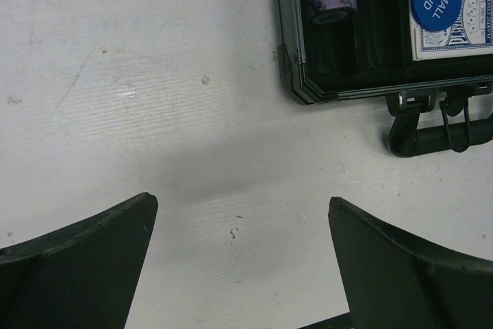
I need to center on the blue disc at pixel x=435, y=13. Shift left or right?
Right.

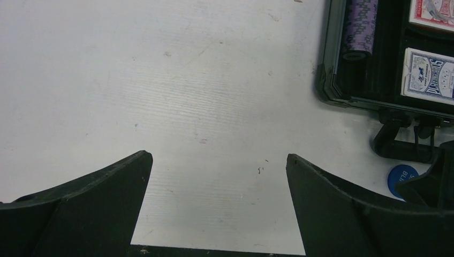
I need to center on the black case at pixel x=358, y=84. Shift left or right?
Right.

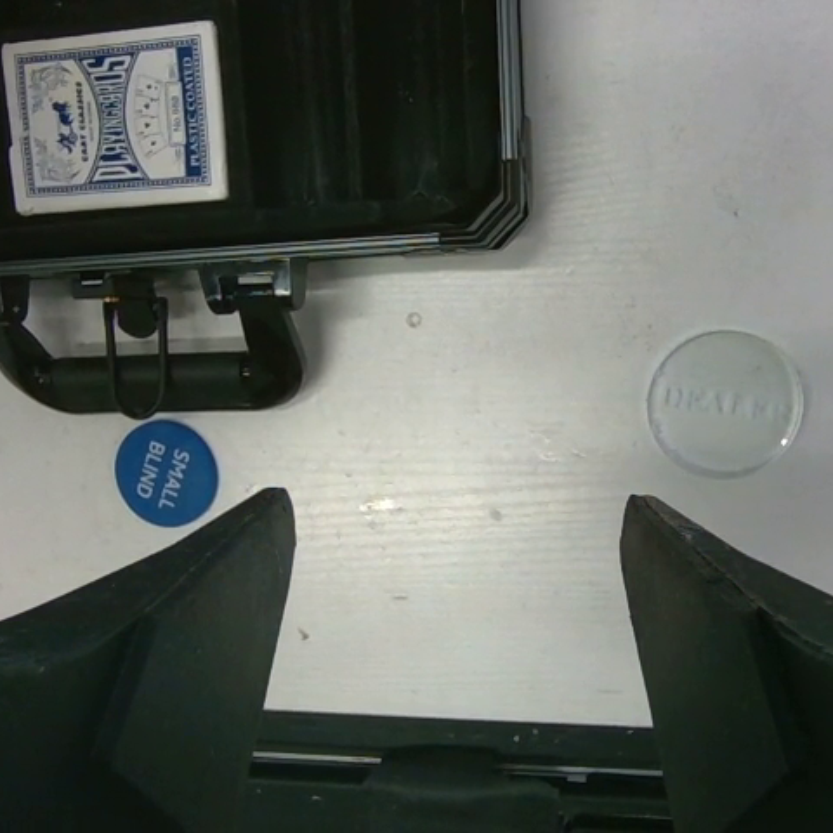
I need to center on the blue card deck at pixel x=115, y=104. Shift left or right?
Left.

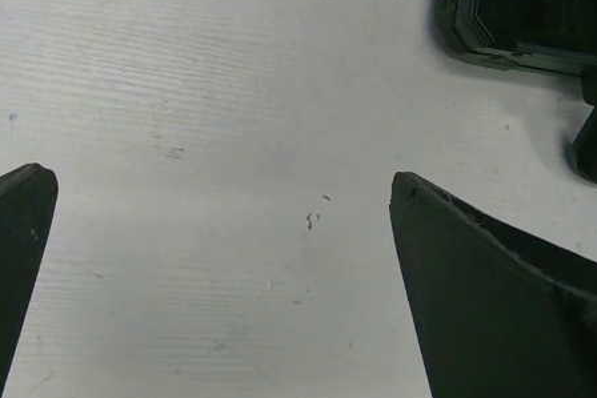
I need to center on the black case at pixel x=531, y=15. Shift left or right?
Right.

